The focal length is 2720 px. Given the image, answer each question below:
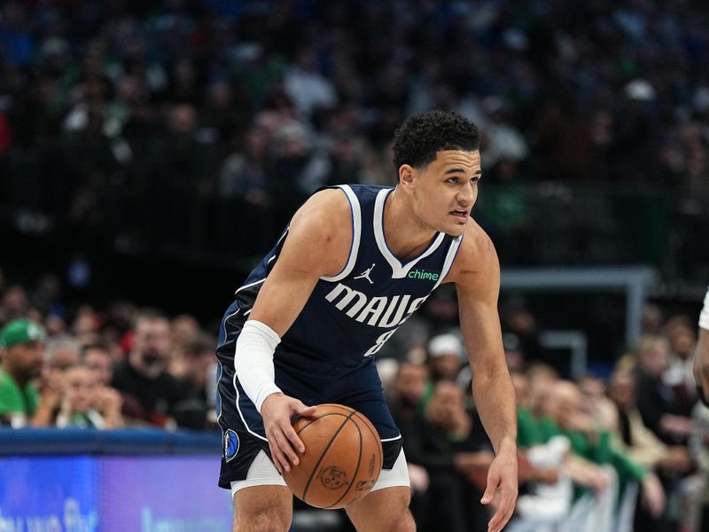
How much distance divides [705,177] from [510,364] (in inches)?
459

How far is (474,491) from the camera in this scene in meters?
21.5

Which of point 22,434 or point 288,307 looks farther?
point 22,434

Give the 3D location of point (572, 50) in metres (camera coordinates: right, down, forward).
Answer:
(3.44, -3.40, 42.81)

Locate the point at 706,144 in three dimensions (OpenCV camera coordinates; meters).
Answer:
(5.21, -1.80, 40.22)

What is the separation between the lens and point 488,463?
2111 centimetres

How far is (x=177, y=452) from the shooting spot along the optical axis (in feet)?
55.4

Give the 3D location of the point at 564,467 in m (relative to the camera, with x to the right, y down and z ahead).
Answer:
(1.74, 1.67, 22.58)

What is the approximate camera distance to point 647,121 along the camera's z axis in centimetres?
3847

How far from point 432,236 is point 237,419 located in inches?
42.4

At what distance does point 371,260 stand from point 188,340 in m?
12.6

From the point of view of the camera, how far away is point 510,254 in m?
33.0

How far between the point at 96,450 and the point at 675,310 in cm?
2260

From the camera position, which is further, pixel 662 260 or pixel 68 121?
pixel 662 260

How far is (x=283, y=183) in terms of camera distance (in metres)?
29.4

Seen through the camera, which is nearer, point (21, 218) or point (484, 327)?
point (484, 327)

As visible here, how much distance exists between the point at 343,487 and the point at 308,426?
34 cm

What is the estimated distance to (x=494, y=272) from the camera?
11.2m

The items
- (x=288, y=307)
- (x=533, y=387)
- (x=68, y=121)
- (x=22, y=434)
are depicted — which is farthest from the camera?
(x=68, y=121)

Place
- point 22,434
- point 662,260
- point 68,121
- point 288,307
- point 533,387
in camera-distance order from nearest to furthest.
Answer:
point 288,307, point 22,434, point 533,387, point 68,121, point 662,260

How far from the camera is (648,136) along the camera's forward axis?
125ft

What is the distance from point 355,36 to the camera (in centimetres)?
3841

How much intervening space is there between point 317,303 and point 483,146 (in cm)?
2369
